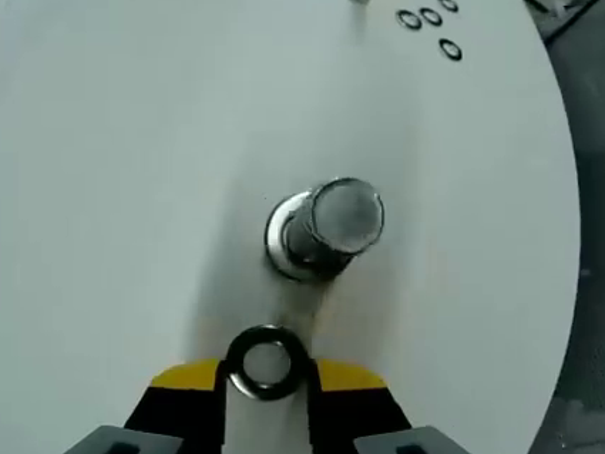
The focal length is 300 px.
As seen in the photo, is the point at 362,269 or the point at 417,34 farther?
the point at 417,34

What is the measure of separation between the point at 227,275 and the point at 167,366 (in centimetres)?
5.2

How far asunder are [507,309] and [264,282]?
13.8 cm

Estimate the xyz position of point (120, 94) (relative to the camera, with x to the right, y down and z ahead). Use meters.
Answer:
(-0.097, -0.073, 0.131)

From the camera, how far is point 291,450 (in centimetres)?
11.8

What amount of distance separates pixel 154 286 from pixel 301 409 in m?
0.088

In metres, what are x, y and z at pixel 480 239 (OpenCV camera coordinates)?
(0.096, 0.007, 0.142)

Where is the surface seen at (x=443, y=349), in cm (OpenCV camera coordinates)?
(7.3, 6.1, 13.2)

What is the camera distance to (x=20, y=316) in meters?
0.107

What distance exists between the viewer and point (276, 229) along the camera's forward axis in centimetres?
12.1

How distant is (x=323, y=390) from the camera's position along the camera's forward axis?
3.17 inches

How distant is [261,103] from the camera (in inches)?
5.43

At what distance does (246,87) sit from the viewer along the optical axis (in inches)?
5.45

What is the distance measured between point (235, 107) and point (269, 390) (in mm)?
133

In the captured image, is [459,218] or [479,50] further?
[479,50]

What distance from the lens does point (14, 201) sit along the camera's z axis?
115 millimetres

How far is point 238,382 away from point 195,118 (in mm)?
125

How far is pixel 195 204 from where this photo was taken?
0.128 m

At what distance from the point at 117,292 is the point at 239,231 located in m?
0.065

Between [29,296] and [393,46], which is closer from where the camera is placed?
[29,296]

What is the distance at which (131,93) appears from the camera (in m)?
0.131
